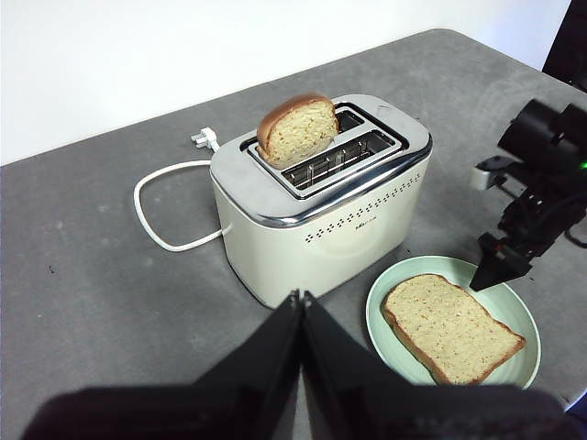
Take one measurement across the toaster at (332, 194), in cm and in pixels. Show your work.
Real size ≈ 25.7 cm
Opposite edges: (223, 237), (428, 158)
Size in the image = √((428 − 223)² + (237 − 158)²) = 220 px
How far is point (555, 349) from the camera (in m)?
0.499
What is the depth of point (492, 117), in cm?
83.4
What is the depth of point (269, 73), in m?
0.927
